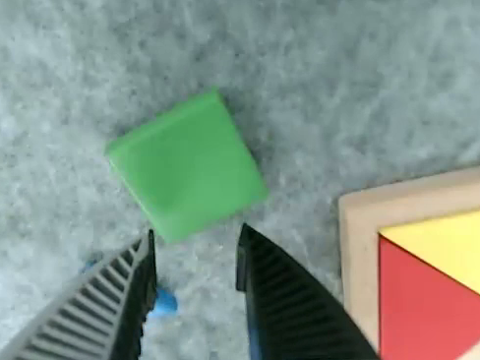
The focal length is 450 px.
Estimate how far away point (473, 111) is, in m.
0.135
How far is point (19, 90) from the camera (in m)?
0.134
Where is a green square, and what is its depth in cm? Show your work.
Location: (186, 163)
Edge pixels: (134, 198), (242, 140)
Apparent size = √((242 − 134)² + (198 − 140)²) = 123 px
Actual size ≈ 3.8 cm
Distance from the camera = focal length × actual size / apparent size = 450 × 3.8 / 123 = 13.9 cm
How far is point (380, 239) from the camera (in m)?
0.152
